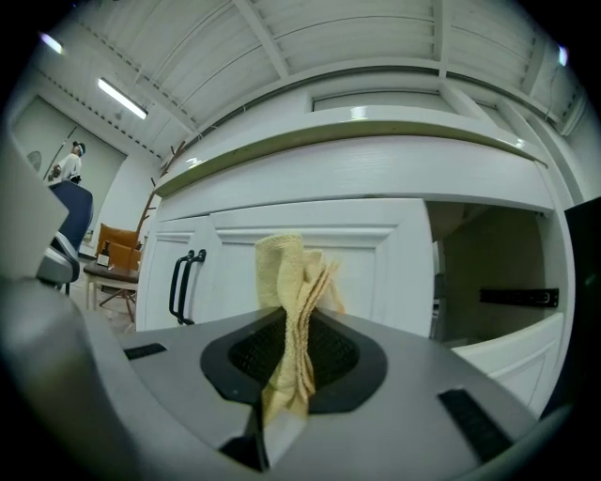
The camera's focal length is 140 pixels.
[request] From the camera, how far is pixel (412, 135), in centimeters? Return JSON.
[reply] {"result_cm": 13.1}
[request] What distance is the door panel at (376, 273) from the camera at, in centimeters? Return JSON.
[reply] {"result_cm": 11.4}
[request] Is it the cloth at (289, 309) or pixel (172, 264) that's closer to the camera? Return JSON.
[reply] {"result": "cloth at (289, 309)"}
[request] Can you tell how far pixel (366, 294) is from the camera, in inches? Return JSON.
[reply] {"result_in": 4.4}
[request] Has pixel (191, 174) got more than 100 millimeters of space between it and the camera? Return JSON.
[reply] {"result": true}
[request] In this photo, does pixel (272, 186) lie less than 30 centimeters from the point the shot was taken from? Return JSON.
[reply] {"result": true}
